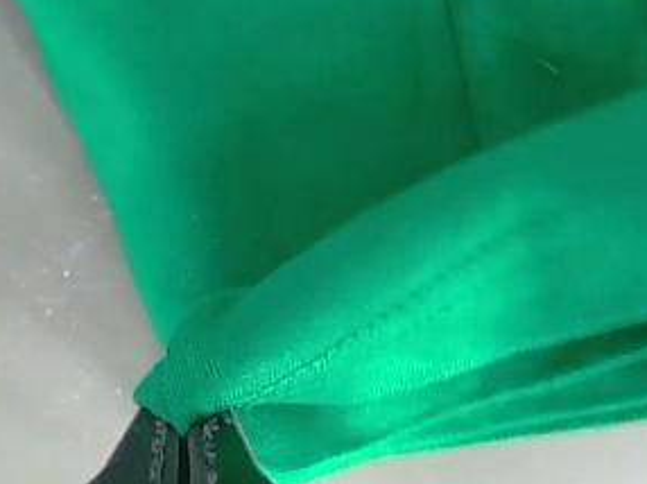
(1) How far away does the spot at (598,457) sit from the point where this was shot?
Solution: ~31.2cm
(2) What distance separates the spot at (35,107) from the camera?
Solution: ~21.4cm
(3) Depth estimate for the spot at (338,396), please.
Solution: ~14.6cm
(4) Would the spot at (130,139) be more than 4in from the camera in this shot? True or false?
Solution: true
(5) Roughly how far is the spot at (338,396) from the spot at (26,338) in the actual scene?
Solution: ~13.0cm
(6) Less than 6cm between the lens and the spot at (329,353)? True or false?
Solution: false
